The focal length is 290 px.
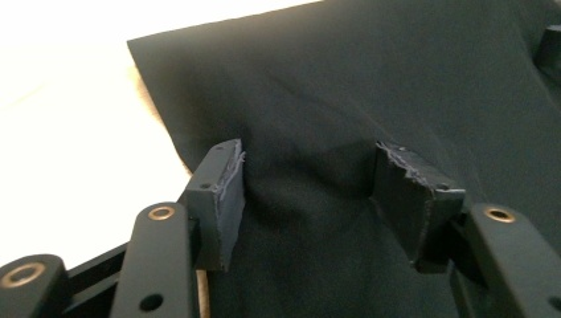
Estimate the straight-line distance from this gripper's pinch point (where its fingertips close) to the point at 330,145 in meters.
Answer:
0.016

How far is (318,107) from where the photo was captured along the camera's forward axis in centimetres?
12.5

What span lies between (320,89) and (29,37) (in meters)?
0.117

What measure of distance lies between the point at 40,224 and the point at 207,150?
0.187 feet

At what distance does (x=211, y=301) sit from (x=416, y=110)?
0.452ft

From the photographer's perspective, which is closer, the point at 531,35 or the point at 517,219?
the point at 517,219

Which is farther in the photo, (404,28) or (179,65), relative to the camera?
(404,28)

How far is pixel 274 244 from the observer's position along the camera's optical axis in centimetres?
10.1

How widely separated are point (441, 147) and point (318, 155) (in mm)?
82

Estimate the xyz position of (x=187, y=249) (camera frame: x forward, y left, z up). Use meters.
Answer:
(0.057, 0.018, -0.018)

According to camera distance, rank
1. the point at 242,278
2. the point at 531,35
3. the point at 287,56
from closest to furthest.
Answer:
1. the point at 242,278
2. the point at 287,56
3. the point at 531,35

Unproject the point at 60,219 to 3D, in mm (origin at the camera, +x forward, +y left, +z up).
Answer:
(93, 72, -20)

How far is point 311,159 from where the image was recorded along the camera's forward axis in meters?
0.113

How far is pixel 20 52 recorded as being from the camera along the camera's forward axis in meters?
0.104

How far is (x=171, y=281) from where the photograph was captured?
0.049 meters

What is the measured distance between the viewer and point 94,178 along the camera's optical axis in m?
0.100

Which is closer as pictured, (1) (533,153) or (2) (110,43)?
(2) (110,43)

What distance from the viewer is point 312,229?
10.2 centimetres

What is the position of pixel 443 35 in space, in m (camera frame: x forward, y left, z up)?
(0.175, -0.102, 0.076)

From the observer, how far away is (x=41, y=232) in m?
0.090

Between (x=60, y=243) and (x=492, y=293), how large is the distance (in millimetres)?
115

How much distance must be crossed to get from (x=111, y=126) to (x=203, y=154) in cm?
3.9

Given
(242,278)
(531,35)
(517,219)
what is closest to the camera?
(517,219)

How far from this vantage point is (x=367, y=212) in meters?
0.116

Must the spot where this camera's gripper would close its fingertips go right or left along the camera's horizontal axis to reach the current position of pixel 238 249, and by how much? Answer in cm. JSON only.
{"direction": "left", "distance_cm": 2.5}

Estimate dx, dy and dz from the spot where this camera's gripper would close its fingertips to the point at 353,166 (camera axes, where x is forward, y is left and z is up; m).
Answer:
(0.004, -0.020, 0.003)

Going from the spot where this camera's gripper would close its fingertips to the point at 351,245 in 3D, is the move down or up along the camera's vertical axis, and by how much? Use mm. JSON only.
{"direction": "down", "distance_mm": 26}
